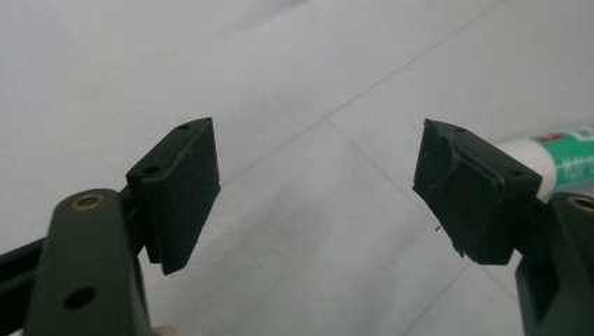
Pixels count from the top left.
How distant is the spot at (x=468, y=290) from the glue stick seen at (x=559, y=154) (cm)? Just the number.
6.6

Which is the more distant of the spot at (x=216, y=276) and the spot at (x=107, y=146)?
spot at (x=107, y=146)

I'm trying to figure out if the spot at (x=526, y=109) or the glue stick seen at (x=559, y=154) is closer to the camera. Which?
glue stick seen at (x=559, y=154)

